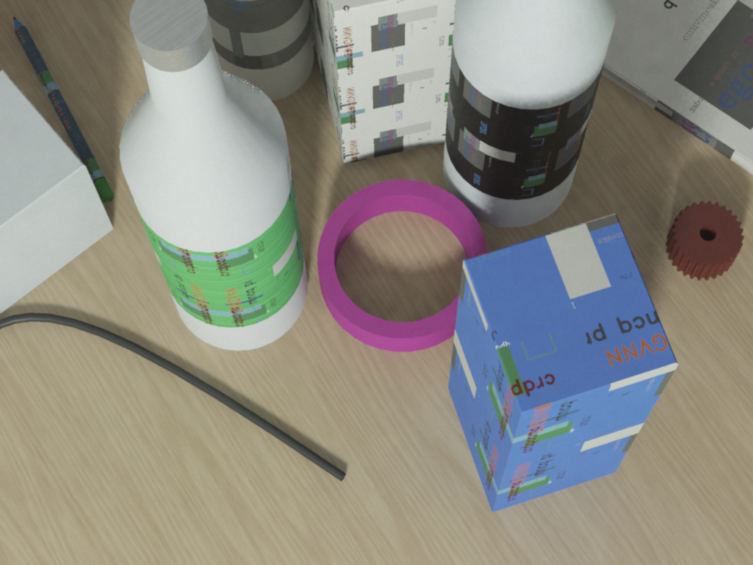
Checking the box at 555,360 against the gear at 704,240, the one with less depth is the box.
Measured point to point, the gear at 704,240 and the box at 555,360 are 0.24 m apart.
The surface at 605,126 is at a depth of 0.91 m.
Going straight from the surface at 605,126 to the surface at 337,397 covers 0.23 m.
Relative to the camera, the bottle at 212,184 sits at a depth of 0.67 m.
